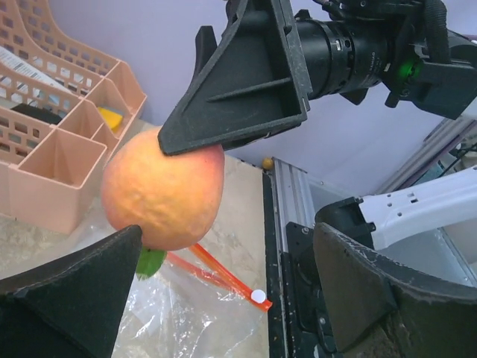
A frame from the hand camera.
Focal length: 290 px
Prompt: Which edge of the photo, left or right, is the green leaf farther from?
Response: right

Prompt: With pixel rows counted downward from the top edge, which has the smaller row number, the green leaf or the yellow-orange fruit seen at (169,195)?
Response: the yellow-orange fruit

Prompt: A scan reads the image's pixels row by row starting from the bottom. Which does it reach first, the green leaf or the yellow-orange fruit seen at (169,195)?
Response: the green leaf

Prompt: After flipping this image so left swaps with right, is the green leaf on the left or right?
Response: right

